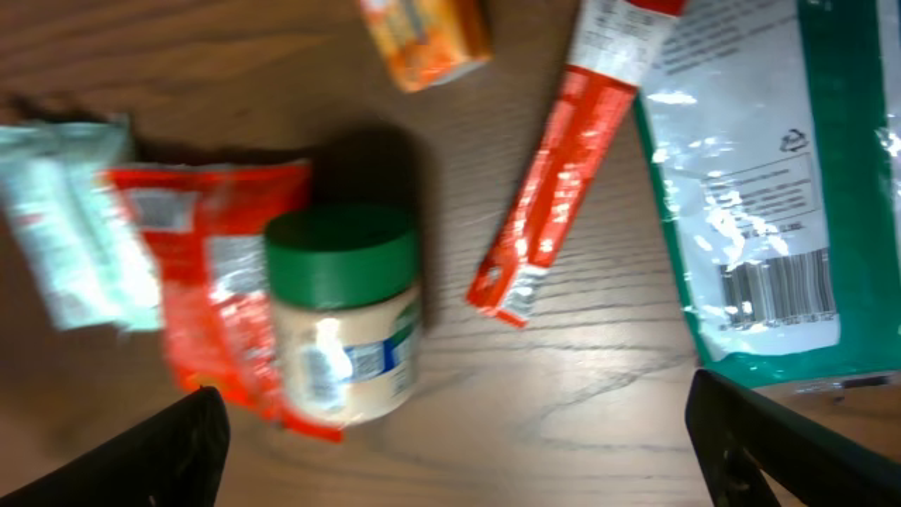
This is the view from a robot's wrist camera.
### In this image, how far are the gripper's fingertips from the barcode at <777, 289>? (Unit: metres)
0.160 metres

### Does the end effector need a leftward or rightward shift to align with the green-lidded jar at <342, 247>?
left

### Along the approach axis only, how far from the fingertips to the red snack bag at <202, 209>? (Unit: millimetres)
134 millimetres

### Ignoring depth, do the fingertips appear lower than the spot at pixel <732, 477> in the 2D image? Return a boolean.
false

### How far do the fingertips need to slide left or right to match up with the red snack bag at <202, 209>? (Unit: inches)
left 4.6 inches

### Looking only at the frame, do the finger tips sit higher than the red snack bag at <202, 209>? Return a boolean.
false

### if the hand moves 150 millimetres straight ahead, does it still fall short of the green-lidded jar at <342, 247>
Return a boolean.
false

